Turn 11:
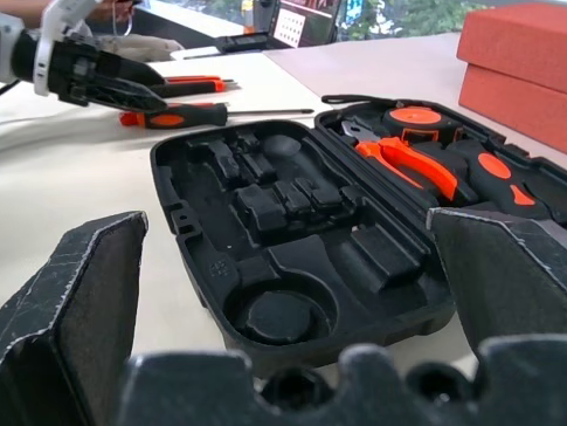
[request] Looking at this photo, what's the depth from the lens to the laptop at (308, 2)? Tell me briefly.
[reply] 1012mm.
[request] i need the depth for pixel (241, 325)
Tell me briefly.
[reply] It's about 241mm away.
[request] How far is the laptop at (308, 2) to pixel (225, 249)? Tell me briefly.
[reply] Close to 874mm.
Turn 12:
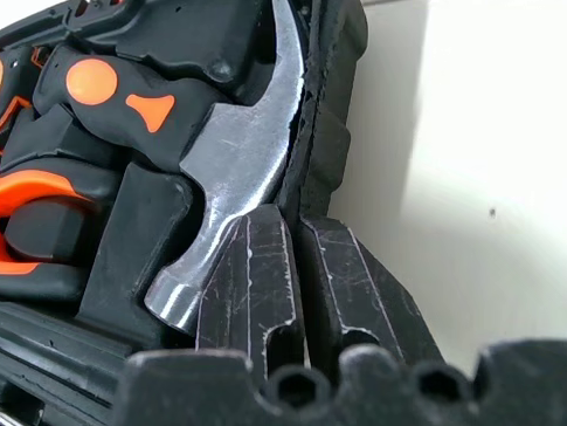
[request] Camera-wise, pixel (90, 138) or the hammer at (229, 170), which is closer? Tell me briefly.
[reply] The hammer at (229, 170) is closer to the camera.
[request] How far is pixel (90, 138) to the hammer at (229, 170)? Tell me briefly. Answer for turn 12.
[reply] Roughly 76mm in a straight line.
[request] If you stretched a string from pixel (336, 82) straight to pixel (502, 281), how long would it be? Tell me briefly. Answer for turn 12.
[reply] Around 66mm, point to point.
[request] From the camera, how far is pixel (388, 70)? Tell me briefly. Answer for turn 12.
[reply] 155mm or so.
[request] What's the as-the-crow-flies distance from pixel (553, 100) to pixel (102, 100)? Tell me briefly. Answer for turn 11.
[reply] Roughly 421mm.
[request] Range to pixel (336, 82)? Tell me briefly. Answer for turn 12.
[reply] Maybe 120mm.
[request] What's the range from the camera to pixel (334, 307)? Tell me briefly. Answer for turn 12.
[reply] Roughly 67mm.
